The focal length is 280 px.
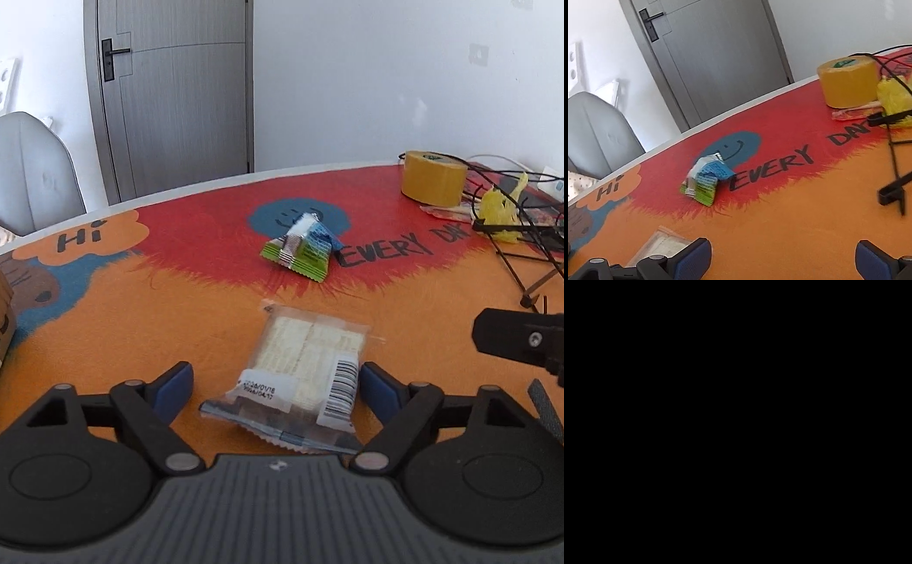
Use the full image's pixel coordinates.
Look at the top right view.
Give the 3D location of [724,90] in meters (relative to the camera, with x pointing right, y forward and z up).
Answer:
(-0.107, 1.800, 0.324)

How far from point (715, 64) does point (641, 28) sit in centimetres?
53.1

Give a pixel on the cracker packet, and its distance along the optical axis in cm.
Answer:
(661, 247), 23.6 cm

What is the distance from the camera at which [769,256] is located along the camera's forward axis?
0.608ft

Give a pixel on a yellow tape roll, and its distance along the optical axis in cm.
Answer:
(847, 83), 30.4 cm

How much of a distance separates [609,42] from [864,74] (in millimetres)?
1642

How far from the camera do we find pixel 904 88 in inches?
9.46

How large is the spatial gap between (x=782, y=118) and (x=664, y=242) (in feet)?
0.704

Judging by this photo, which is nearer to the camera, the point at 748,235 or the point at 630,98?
the point at 748,235

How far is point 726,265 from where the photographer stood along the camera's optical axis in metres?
0.193

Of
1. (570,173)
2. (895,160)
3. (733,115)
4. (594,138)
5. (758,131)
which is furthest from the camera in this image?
(594,138)

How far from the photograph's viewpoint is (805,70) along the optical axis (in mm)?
1547

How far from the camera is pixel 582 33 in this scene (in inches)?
56.69

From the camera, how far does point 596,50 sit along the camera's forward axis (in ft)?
4.948

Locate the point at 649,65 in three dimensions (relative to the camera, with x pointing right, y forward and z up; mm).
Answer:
(-574, 1628, 470)

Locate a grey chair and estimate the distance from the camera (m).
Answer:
(576,138), 0.801 m

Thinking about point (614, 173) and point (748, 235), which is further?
point (614, 173)

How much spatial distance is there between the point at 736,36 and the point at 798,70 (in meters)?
0.447

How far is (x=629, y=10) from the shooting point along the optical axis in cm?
146.7

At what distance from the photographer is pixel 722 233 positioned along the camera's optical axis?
225 mm
